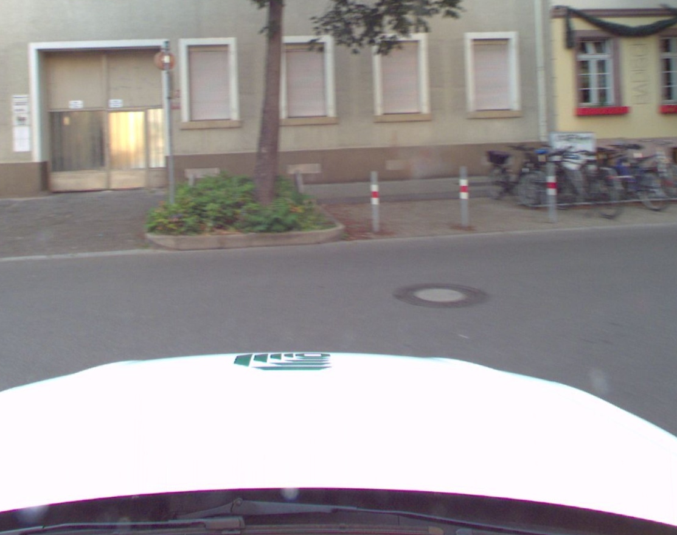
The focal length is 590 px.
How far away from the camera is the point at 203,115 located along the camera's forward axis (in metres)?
14.5

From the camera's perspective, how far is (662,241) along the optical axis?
8236 mm

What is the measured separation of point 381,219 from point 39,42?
9.75 m

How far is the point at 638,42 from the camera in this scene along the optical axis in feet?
53.2

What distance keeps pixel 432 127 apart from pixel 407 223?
6.36 m

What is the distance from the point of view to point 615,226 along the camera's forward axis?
9.65m

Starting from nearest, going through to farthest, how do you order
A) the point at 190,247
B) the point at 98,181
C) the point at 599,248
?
the point at 599,248 → the point at 190,247 → the point at 98,181

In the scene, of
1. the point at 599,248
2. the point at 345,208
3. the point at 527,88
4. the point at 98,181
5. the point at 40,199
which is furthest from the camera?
the point at 527,88

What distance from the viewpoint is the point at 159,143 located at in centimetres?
1490

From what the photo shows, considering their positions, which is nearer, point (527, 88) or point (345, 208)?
point (345, 208)

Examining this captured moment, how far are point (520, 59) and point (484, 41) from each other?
1052mm

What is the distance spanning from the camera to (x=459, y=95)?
15.6 metres

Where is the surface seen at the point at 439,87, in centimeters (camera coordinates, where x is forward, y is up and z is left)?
(1545, 470, -266)

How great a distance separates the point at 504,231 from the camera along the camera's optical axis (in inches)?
368

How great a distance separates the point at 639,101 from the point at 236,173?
1150 centimetres

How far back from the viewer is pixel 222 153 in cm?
1471

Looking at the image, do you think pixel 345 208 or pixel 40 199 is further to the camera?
pixel 40 199

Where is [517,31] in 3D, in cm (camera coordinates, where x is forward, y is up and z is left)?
(1551, 623, -479)

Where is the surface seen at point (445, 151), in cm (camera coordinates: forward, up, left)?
(1576, 304, -277)

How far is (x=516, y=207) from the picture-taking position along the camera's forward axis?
38.4 ft

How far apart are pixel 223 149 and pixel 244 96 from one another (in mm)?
1469

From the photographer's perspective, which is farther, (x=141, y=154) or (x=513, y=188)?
(x=141, y=154)

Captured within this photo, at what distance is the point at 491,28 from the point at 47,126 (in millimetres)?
12069
